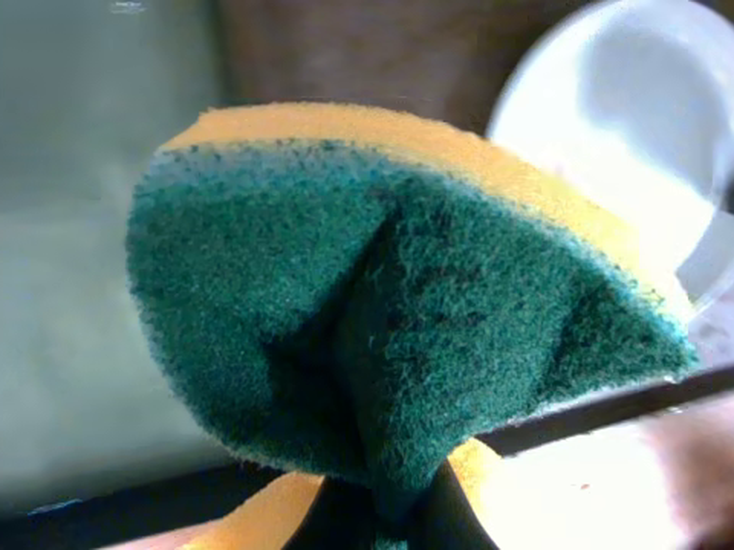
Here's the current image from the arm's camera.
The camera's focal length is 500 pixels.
Determine the distance from the sponge at (395, 306) to point (167, 281). Round it. Approx. 3 cm.
Say which is more distant from the camera: point (222, 506) or the sponge at (395, 306). Point (222, 506).
Which is the more faraway one, point (705, 58) or point (167, 281)? Point (705, 58).
